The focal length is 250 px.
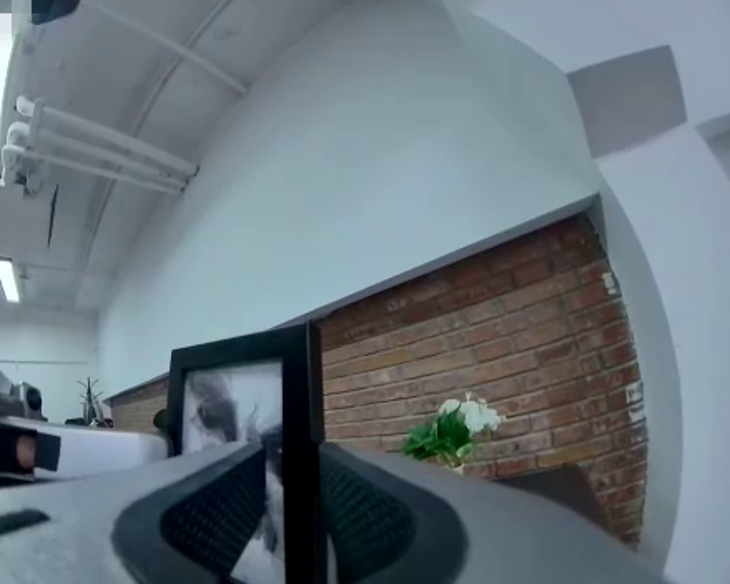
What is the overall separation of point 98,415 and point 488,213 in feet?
15.248

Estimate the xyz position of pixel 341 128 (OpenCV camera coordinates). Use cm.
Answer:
(-6.5, -65.3, 93.8)

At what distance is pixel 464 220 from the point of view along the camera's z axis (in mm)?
704

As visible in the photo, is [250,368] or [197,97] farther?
[197,97]

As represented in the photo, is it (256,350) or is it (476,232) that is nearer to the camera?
(256,350)

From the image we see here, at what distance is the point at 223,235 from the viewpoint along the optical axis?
1.179m

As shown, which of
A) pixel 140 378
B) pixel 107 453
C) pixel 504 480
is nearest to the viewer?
pixel 107 453

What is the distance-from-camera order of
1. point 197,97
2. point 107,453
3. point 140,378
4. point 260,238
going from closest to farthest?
point 107,453 → point 260,238 → point 197,97 → point 140,378

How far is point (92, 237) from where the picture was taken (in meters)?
1.643

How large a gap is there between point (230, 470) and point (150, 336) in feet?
7.118

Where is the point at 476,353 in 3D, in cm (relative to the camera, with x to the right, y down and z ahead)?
(34.4, 17.8, 75.6)

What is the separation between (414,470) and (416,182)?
0.821 metres

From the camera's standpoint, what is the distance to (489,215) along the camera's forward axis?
0.678m

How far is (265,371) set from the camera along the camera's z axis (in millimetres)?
111

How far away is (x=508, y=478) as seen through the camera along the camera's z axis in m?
0.624

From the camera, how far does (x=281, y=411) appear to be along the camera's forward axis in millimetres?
104

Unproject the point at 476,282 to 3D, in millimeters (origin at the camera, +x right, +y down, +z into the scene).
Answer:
(348, -35, 793)

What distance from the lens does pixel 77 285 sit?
6.754 feet

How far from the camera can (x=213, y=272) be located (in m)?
1.170

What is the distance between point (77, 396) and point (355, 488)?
4.835 meters

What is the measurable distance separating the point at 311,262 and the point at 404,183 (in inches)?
16.12

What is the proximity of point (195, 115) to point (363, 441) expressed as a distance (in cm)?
221.4

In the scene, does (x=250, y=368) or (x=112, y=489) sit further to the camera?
(x=250, y=368)
